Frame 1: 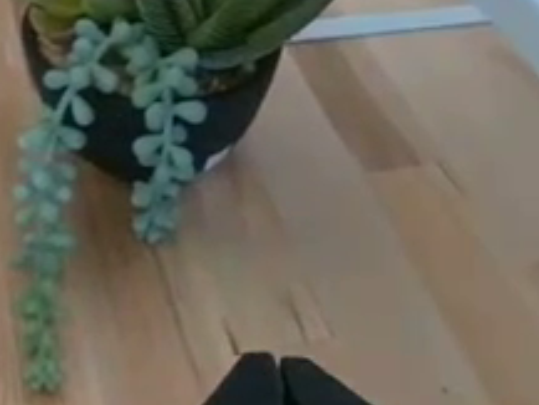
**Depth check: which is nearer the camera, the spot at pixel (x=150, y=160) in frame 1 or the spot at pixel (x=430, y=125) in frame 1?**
the spot at pixel (x=150, y=160) in frame 1

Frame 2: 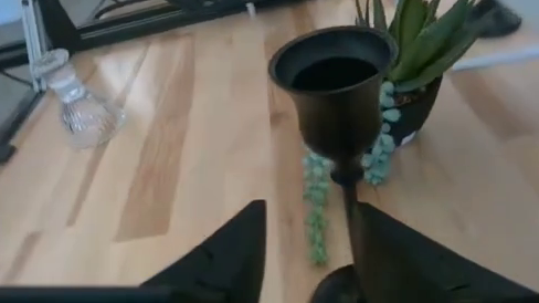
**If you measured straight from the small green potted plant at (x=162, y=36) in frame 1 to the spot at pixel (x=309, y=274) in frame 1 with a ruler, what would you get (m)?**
0.106 metres

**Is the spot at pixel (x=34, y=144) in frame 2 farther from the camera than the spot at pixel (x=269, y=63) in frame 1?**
yes

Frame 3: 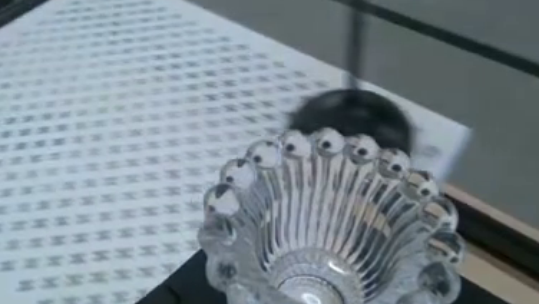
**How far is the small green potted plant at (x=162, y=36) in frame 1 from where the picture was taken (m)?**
0.286 metres

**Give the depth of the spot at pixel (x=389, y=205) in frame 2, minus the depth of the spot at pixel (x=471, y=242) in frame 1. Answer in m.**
-0.089 metres

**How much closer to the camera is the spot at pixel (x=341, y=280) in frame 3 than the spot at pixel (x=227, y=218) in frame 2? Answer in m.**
0.178 metres

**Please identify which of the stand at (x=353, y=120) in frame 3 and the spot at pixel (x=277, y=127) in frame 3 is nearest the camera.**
the stand at (x=353, y=120) in frame 3

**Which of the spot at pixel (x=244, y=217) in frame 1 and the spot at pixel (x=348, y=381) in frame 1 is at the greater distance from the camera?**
the spot at pixel (x=244, y=217) in frame 1

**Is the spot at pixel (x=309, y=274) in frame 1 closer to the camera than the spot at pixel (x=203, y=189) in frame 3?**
no

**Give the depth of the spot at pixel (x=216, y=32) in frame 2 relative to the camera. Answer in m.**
0.524 metres

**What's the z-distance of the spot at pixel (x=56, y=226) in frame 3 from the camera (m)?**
0.233 metres

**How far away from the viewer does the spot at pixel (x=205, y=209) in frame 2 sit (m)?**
0.286 metres

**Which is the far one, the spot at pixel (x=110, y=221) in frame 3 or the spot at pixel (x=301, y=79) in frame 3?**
the spot at pixel (x=301, y=79) in frame 3

